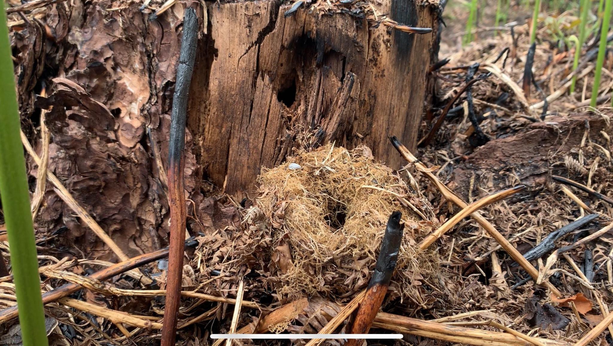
The dry stem seen at x=473, y=215 has a depth from the camera of 32.1 centimetres.
